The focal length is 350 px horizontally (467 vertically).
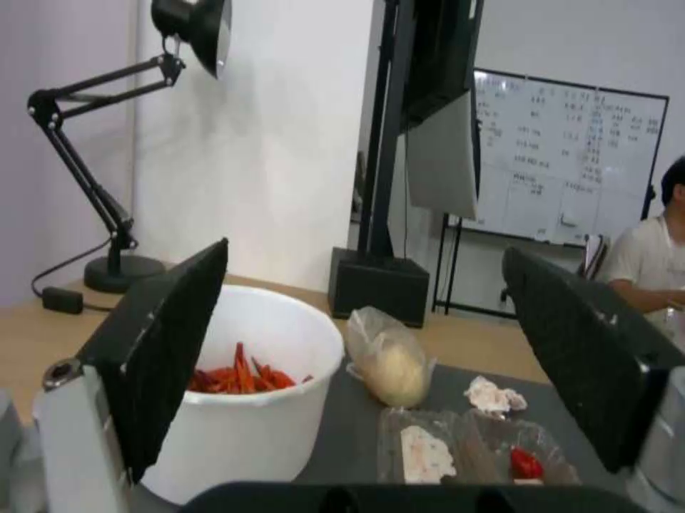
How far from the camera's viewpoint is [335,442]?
15.10 inches

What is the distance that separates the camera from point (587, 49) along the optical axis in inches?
108.56

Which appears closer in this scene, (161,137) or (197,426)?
(197,426)

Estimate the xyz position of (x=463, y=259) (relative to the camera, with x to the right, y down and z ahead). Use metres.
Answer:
(1.150, 0.000, 3.277)

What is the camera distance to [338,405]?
447 millimetres

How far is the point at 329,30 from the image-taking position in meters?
0.800

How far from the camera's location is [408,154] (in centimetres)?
214.0

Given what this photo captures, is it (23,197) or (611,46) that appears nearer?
(23,197)

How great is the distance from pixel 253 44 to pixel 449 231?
101.71 inches

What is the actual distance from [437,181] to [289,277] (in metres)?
1.373

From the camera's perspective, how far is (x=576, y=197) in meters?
2.983

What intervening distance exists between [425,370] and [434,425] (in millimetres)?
62

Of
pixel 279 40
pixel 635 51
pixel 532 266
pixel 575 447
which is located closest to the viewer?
pixel 532 266

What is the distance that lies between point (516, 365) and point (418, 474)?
410 millimetres

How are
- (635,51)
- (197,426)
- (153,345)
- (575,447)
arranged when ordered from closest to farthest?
(153,345)
(197,426)
(575,447)
(635,51)

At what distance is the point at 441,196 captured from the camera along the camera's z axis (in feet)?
6.662

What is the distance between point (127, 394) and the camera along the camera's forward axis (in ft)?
0.237

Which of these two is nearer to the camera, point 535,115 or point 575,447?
point 575,447

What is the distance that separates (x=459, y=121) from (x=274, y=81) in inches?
46.81

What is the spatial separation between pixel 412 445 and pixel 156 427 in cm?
33.5

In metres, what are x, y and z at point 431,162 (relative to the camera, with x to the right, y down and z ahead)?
(0.516, -0.421, 1.995)

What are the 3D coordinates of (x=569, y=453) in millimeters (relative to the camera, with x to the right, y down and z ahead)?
(283, 181, 428)

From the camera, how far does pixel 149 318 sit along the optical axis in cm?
8.1
